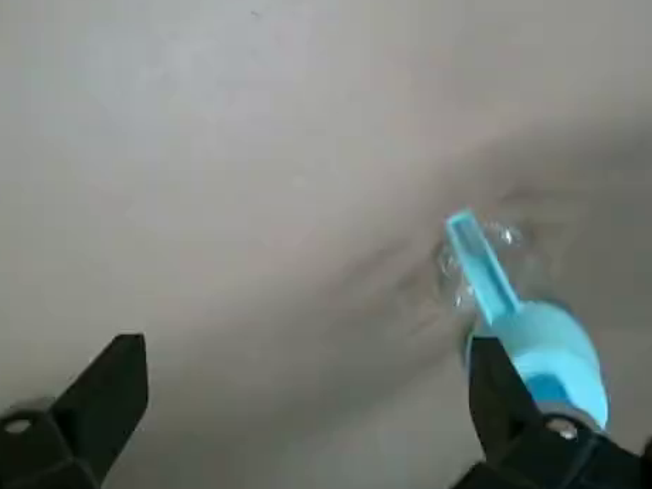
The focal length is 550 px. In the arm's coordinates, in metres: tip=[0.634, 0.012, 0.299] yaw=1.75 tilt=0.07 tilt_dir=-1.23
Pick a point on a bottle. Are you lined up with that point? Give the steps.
Bottle: at (495, 279)
Spot straight below the gripper: (363, 177)
Gap right in the picture: about 0.079 m
Gap up in the picture: about -0.032 m
Picture right, in the arm's axes = (cos(yaw), sin(yaw)) = (cos(1.75), sin(1.75)) = (-0.178, 0.984)
Picture up, in the arm's axes = (-sin(yaw), cos(yaw)) = (-0.984, -0.178)
Move = gap right * picture right + gap up * picture up = 0.079 * (-0.178, 0.984) + (-0.032) * (-0.984, -0.178) = (0.017, 0.083) m
Target = tip + move = (0.634, 0.012) + (0.017, 0.083) = (0.651, 0.095) m
Distance to move = sqrt(0.017^2 + 0.083^2) = 0.085 m
Lined up (within 0.02 m)? 0.085 >= 0.02, so no
